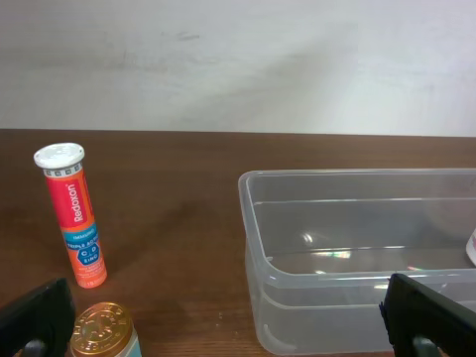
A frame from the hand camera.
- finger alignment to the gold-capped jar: 8cm left and 11cm down
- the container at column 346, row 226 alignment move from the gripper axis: 12cm right and 12cm down
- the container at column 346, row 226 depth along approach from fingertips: 21cm
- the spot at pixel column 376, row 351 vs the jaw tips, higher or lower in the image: lower
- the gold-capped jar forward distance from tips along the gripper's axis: 7cm
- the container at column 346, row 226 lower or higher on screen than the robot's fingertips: higher
